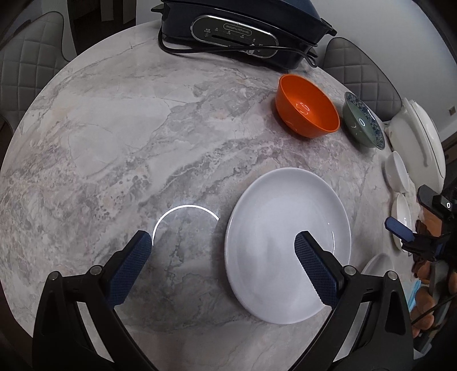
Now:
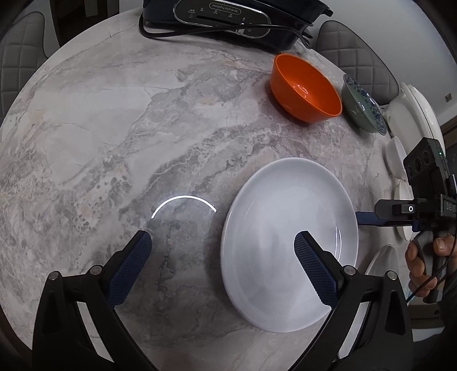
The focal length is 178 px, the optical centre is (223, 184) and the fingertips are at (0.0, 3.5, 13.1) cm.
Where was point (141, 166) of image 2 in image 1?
[160, 168]
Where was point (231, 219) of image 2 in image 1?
[234, 218]
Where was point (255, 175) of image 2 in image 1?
[257, 181]
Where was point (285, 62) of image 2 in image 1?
[288, 82]
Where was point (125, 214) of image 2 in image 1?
[144, 207]
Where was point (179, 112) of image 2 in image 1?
[194, 123]
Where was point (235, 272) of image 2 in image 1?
[236, 265]
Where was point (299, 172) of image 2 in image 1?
[297, 181]
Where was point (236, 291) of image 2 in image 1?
[238, 282]
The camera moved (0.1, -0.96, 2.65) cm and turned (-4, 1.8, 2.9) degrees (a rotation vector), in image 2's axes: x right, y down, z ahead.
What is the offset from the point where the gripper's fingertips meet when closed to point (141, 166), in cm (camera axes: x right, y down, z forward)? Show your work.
Same point in image 1: (160, 168)
Lens distortion: too large to triangulate
Depth by eye ≈ 14.6 cm
Right of the camera ≈ -7.3 cm
Down from the camera ≈ -1.5 cm
Offset = (right, down, depth) − fingertips = (-7.3, -1.5, 14.6) − (0.0, 3.5, 13.1) = (-7.3, -5.0, 1.5) cm
Between the fingers? no
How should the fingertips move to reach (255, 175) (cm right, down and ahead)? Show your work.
Same point in image 1: (257, 181)
Lens distortion: small
With the camera's turn undone = (257, 181) rotated by (4, -1.8, -2.9) degrees = (251, 167)
Parallax in y = 167 − 175 = -8 px, too small to triangulate
Depth by eye ≈ 14.4 cm
Right of the camera = (x − centre x) × depth ÷ focal length = (255 − 223) × 14.4 ÷ 178 = 2.6 cm
Down from the camera = (y − centre y) × depth ÷ focal length = (175 − 184) × 14.4 ÷ 178 = -0.7 cm
Offset = (right, down, depth) − fingertips = (2.6, -0.7, 14.4) − (0.0, 3.5, 13.1) = (2.6, -4.2, 1.3) cm
Between the fingers? no
